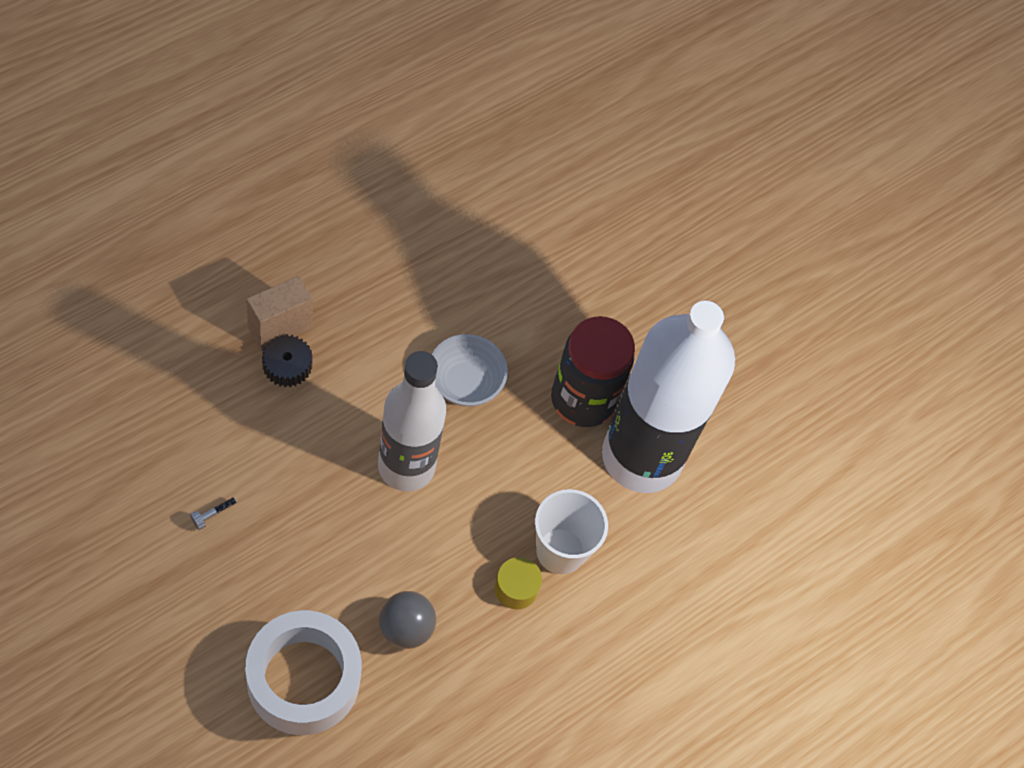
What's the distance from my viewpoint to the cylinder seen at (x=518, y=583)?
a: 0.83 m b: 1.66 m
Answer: b
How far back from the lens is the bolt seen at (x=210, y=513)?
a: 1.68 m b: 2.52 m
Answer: a
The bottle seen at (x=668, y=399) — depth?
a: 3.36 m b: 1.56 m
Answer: b
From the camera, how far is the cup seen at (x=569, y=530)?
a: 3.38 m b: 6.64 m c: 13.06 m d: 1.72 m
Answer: d
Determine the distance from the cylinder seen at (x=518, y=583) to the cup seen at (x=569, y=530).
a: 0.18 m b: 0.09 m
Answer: b
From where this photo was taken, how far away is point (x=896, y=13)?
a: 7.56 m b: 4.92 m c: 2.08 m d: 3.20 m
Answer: c
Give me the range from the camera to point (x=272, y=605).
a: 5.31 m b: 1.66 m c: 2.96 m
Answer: b
